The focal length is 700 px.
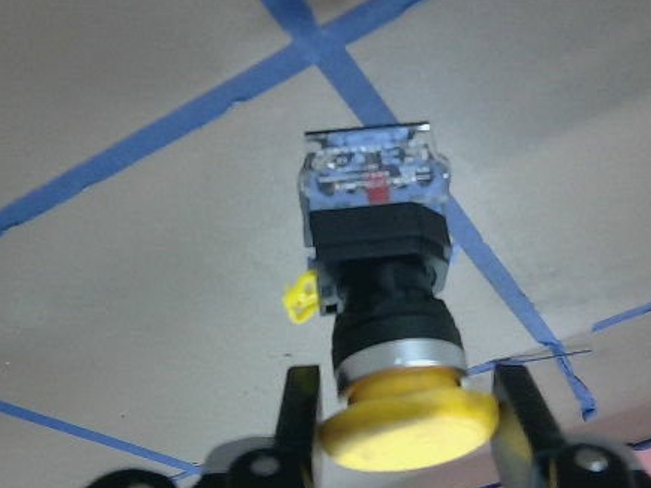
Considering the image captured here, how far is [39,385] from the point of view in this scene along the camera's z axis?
33.7cm

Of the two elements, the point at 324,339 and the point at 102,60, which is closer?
the point at 102,60

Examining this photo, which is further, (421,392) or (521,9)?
(521,9)

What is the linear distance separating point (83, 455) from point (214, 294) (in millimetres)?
183

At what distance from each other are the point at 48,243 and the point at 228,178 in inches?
2.77

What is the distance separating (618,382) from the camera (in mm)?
433

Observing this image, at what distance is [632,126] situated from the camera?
240mm

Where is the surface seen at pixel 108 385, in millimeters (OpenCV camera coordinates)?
(-105, 68, 346)

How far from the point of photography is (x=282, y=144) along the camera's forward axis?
22.6 cm

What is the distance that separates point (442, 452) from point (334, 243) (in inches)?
1.98

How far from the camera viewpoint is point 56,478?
43.6 cm

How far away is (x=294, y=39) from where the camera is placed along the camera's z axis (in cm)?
19.4

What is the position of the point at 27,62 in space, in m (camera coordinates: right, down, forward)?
(-0.080, -0.049, 0.190)

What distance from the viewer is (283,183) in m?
0.242

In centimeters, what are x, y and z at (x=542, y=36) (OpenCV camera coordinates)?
(6.4, -6.1, 20.3)

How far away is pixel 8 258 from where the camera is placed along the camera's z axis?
0.257 meters

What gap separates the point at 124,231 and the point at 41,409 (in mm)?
153

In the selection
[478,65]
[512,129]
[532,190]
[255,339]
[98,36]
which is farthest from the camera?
[255,339]

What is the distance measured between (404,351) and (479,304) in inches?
7.81

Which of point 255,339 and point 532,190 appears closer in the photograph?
point 532,190

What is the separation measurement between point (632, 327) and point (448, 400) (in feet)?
0.904

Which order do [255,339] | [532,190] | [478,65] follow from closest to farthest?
[478,65] < [532,190] < [255,339]

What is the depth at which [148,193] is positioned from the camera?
23.8cm
